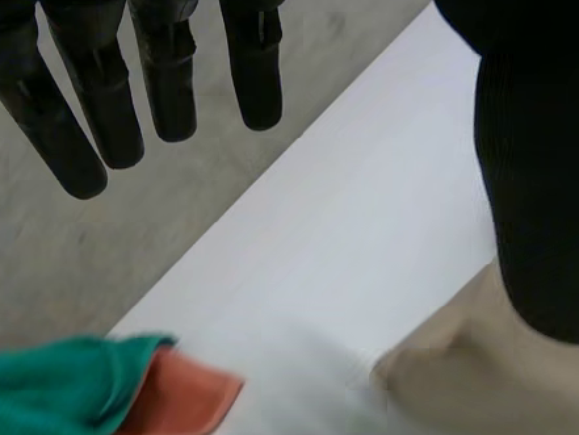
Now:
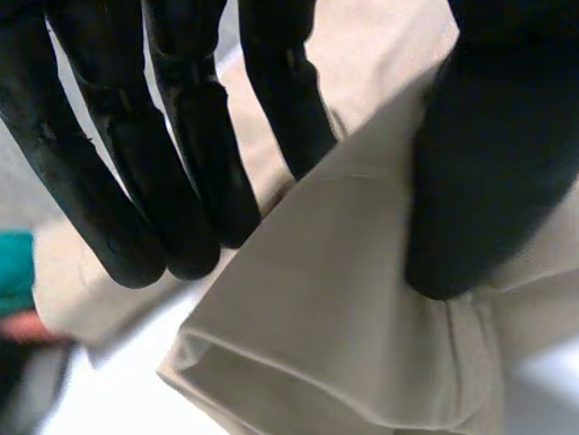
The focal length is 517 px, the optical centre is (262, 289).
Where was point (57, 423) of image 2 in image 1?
out of view
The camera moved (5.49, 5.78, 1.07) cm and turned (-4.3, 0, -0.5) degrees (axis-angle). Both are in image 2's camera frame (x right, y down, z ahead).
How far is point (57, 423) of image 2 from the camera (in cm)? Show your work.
In image 1: out of view, so can't triangulate
Estimated depth ≈ 28.8 cm
